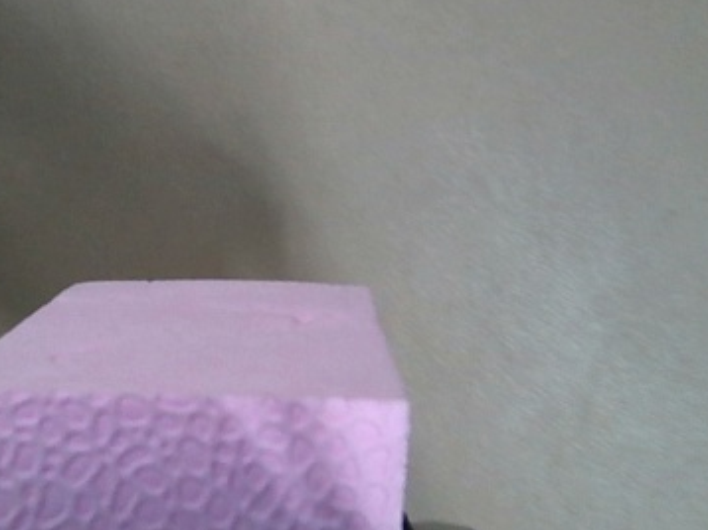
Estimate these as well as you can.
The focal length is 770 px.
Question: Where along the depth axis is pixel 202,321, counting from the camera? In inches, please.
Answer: 5.2 inches

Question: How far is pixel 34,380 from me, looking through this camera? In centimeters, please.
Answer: 9.9 centimeters

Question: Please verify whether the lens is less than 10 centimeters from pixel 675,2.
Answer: no

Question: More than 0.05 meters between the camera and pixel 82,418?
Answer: yes

